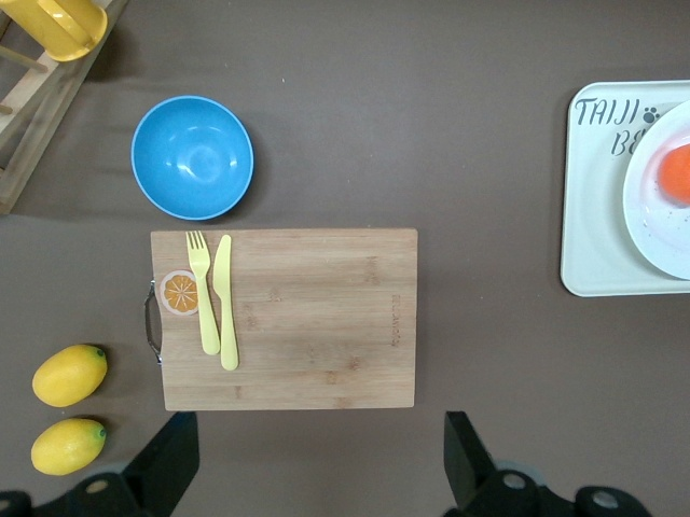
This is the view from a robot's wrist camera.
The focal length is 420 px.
### How much is the distance from the surface at (181,163) to the surface at (382,376), in millimeters? Use a full sentence.
The surface at (382,376) lies at a distance from the surface at (181,163) of about 365 mm.

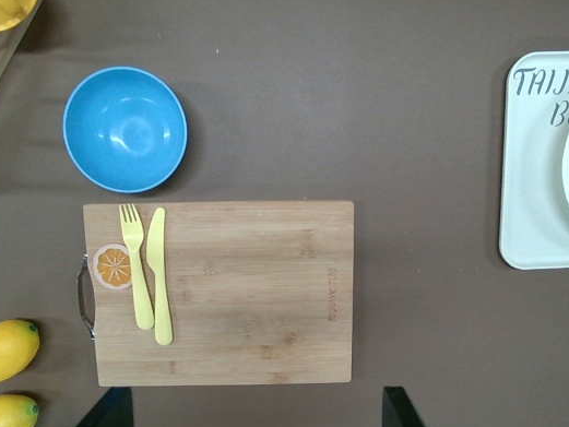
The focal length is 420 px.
### How much is the distance from the surface at (544,395) to the surface at (265,42), in millimeters? Use a full sentence.
The surface at (265,42) lies at a distance from the surface at (544,395) of about 590 mm.

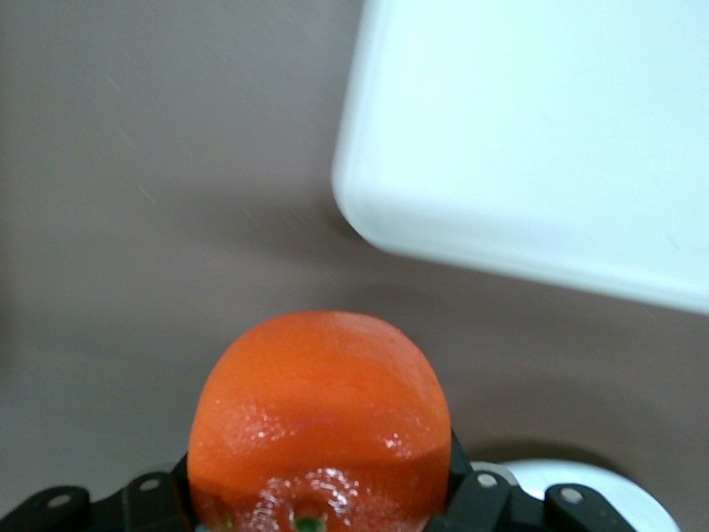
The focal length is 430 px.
### How much is the distance from the surface at (143,99) to the surface at (509,425), in millimeters? Use a full sentence.
The surface at (509,425) lies at a distance from the surface at (143,99) of about 288 mm.

